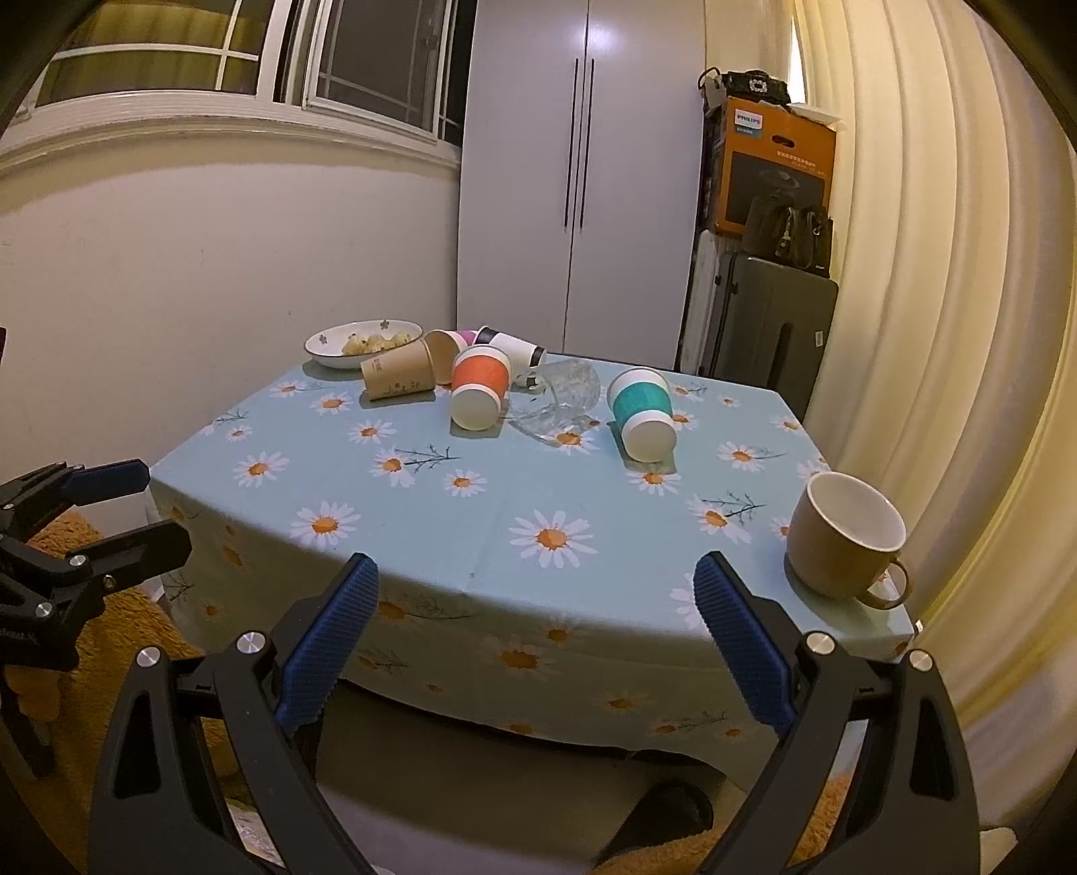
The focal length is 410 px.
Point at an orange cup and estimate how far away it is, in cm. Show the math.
Location: (480, 369)
Endpoints: (452, 386), (507, 389)
Apparent size = sqrt((507 - 452)^2 + (389 - 386)^2) = 55 px
Actual size ≈ 6.0 cm
Depth = focal length * actual size / apparent size = 410 * 6.0 / 55 = 44.7 cm
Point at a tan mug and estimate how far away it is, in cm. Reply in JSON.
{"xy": [824, 560], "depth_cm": 23.9}
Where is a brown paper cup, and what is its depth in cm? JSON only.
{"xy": [405, 369], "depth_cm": 49.0}
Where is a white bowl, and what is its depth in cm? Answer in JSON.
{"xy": [323, 341], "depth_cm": 65.0}
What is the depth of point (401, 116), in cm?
106.9
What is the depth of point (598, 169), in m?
1.392
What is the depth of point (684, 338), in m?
1.676
